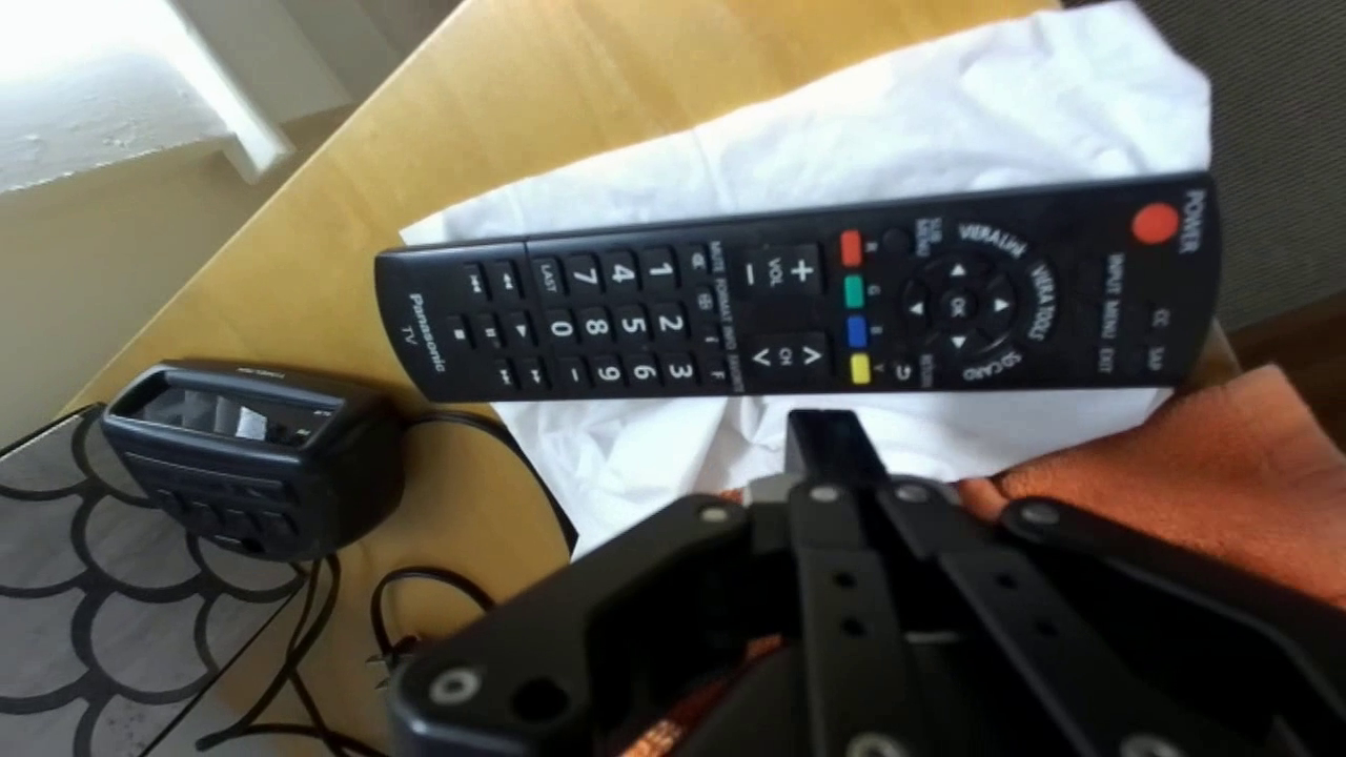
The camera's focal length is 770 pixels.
The longest side of the black remote at [777, 309] is approximately 8.5 inches.
The depth of the black remote at [777, 309] is 7.7 inches.
